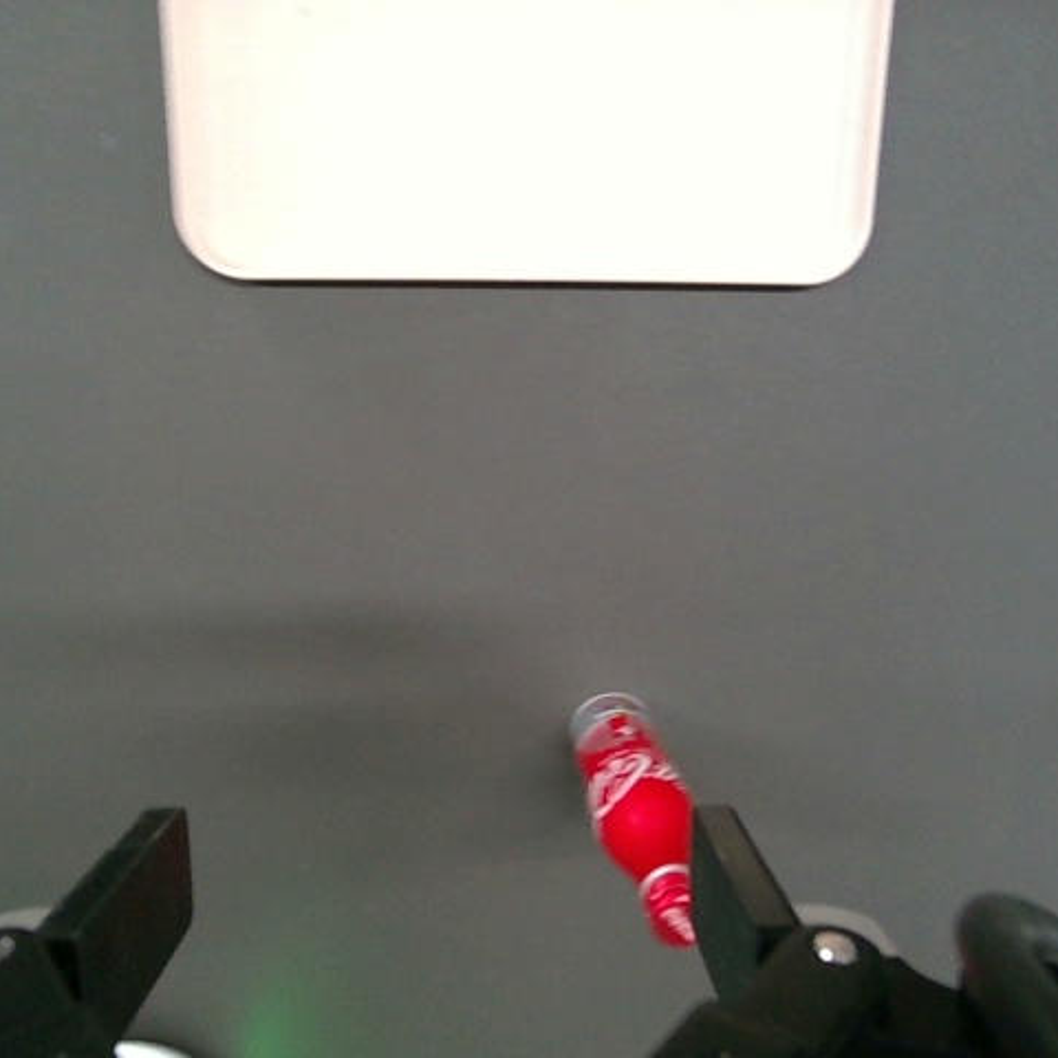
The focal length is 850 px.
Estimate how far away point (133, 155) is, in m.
0.445
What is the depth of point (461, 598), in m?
0.509
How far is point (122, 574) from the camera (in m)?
0.495
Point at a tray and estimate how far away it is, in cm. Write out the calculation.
Position in the image: (523, 137)
Edge pixels: (168, 144), (880, 144)
Size in pixels = 880 - 168 = 712 px
Actual size ~ 38.2 cm
Distance from the camera = focal length * actual size / size in pixels = 850 * 38.2 / 712 = 45.6 cm
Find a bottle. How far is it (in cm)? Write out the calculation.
Position in the image: (633, 810)
Edge pixels: (599, 843), (688, 798)
Size in pixels = sqrt((688 - 599)**2 + (843 - 798)**2) = 100 px
Actual size ~ 5.0 cm
Distance from the camera = focal length * actual size / size in pixels = 850 * 5.0 / 100 = 42.5 cm
